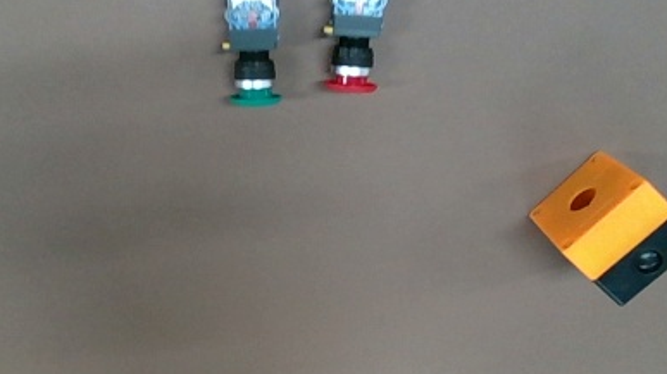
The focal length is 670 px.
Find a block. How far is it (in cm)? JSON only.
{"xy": [607, 219], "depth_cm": 44.9}
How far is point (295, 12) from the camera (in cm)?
47.1
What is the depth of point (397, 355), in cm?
57.9
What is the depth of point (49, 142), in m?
0.511
